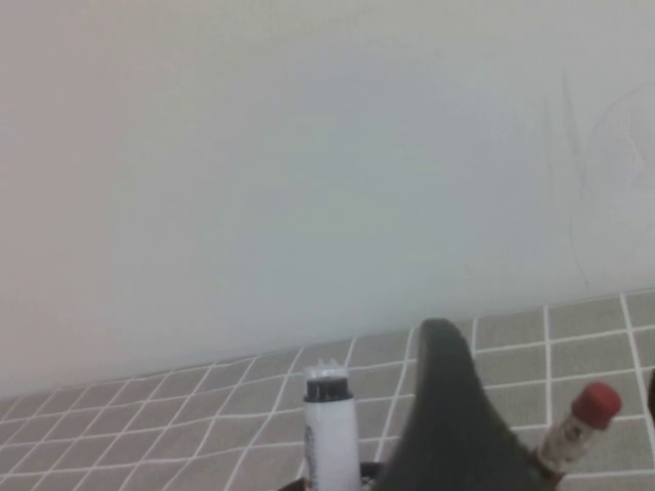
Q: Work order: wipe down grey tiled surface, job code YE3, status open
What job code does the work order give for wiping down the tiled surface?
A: The job code is YE3.
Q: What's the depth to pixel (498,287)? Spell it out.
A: Forty-six centimetres
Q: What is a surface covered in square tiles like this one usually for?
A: A hard-wearing, easy-to-clean covering
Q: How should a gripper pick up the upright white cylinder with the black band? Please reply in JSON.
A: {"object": "upright white cylinder", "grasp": "close gently on the sides of the white body", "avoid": "pressing down on the jagged-looking top"}
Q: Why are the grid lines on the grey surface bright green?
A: They're white, not green.
